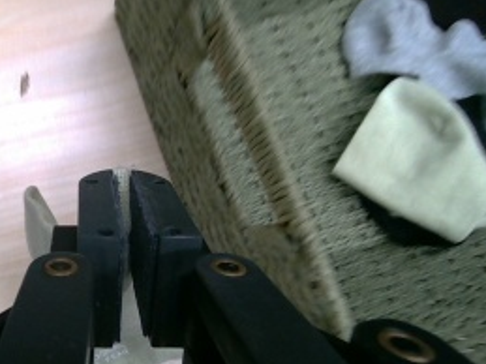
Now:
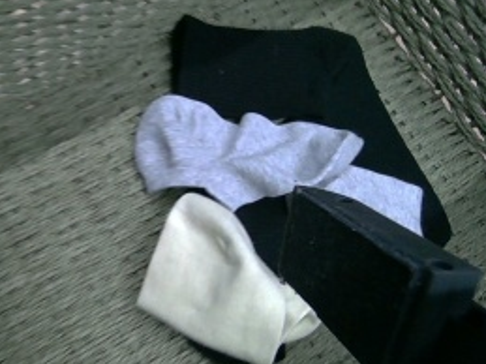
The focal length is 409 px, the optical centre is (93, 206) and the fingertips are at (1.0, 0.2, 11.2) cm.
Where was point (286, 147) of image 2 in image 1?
out of view
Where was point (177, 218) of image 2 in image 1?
[388, 97]
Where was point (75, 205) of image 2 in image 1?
[281, 76]
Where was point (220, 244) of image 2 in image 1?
[434, 123]
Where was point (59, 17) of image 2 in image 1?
out of view
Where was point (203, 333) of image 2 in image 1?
[402, 200]
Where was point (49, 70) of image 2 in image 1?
out of view
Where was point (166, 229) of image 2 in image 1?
[375, 106]
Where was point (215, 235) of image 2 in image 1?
[430, 115]
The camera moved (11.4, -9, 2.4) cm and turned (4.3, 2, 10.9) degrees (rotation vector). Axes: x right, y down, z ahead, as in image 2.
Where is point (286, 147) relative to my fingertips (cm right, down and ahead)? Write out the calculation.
In image 1: out of view, so can't triangulate
Estimated depth ≈ 26.2 cm
Right of the camera = (x − centre x) × depth ÷ focal length = (286 − 93) × 26.2 ÷ 409 = 12.4 cm
Down from the camera = (y − centre y) × depth ÷ focal length = (147 − 206) × 26.2 ÷ 409 = -3.8 cm
From the fingertips = (right, down, depth) − fingertips = (12.4, -3.8, 26.2) − (1.0, 0.2, 11.2) = (11.4, -4.0, 15.0) cm
If I closed now, would that point be between the fingertips? no
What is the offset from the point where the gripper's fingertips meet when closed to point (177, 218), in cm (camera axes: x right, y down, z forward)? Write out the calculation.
In image 1: (388, 97)
Lens distortion: small
Without the rotation = (388, 97) rotated by (-4.3, -2, -10.9) degrees = (339, 81)
Disparity in x = 339 − 177 = 162 px
Pixels from centre = 339 − 93 = 246 px
Depth = (focal length × move right − pixels from centre × move ahead) ÷ disparity = (409 × 11.4 − 246 × 2.4) ÷ 162 = (4662.6 − 590.4) ÷ 162 = 4072.2 ÷ 162 = 25.1 cm
Right of the camera = (x − centre x) × depth ÷ focal length = (177 − 93) × 25.1 ÷ 409 = 5.2 cm
Down from the camera = (y − centre y) × depth ÷ focal length = (218 − 206) × 25.1 ÷ 409 = 0.7 cm
From the fingertips = (right, down, depth) − fingertips = (5.2, 0.7, 25.1) − (1.0, 0.2, 11.2) = (4.2, 0.5, 13.9) cm
If I closed now, would that point be between the fingertips? no
